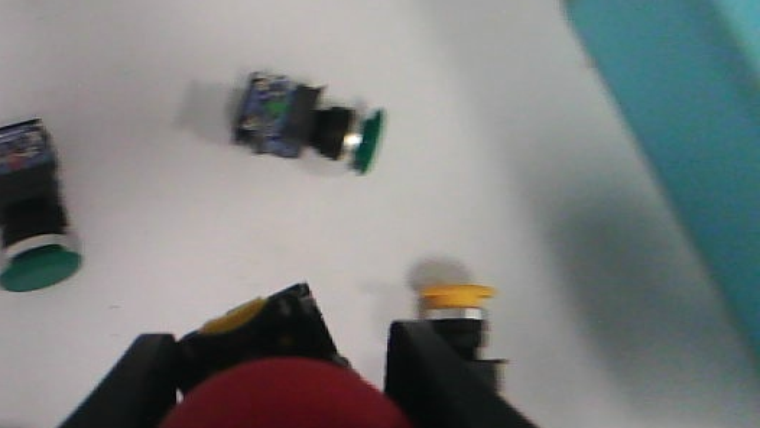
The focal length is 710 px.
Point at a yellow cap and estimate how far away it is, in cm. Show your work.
Location: (450, 294)
Edges: (421, 297), (494, 294)
Apparent size = sqrt((494 - 421)^2 + (297 - 294)^2) = 73 px
True size: about 3.6 cm
Distance from the camera = focal length * true size / apparent size = 710 * 3.6 / 73 = 35.0 cm
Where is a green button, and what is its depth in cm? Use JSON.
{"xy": [39, 268], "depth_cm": 32.6}
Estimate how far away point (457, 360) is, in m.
0.095
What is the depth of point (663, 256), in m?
0.411
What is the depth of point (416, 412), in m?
0.095
